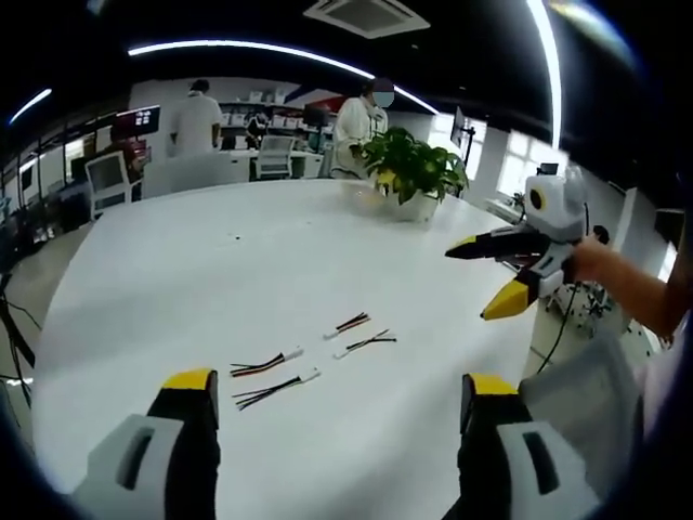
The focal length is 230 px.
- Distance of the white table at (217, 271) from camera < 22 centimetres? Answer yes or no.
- no
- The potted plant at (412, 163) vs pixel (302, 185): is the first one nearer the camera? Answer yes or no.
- yes
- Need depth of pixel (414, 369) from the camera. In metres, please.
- 0.26 metres, roughly.
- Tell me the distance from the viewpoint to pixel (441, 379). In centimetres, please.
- 25 centimetres.
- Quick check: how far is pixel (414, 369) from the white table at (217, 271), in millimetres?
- The distance is about 353 millimetres.
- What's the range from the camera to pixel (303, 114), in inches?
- Roughly 149 inches.
